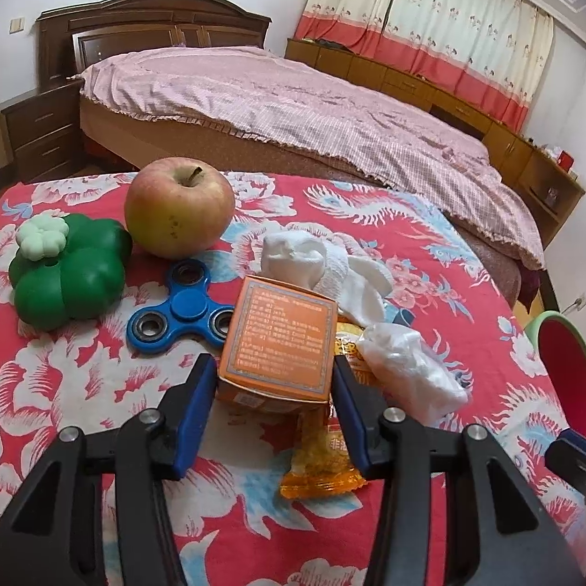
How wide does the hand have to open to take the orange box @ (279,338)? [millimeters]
The orange box @ (279,338): about 43 mm.
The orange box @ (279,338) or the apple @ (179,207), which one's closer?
Looks like the orange box.
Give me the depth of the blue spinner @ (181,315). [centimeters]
Roughly 15.4 cm from the viewpoint.
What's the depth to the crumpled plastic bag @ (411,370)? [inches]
Estimated at 4.6 in.
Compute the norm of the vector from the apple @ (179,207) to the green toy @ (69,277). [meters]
Best guess: 0.078 m.
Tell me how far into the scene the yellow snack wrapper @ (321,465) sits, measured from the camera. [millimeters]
The depth is 109 mm.
